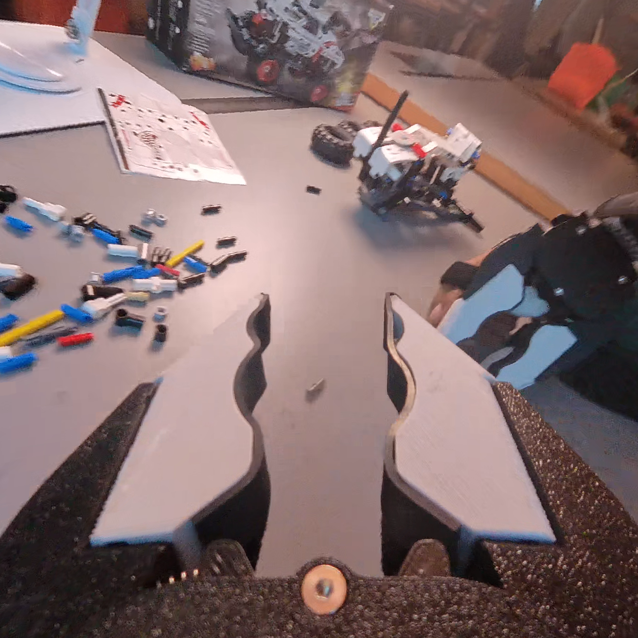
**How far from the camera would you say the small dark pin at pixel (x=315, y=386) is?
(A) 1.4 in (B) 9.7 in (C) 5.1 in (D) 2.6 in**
(B) 9.7 in

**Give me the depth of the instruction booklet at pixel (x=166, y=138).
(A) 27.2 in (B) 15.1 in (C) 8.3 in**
(B) 15.1 in

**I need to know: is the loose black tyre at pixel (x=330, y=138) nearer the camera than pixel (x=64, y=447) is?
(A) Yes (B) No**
(B) No

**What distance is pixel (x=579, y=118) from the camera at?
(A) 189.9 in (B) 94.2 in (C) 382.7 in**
(B) 94.2 in

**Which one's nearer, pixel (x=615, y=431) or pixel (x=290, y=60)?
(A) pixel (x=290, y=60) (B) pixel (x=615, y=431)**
(B) pixel (x=615, y=431)

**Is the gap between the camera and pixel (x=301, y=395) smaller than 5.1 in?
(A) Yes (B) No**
(B) No

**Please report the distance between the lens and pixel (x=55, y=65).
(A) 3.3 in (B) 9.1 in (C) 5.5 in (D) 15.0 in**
(D) 15.0 in

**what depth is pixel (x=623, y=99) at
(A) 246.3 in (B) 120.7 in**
(B) 120.7 in

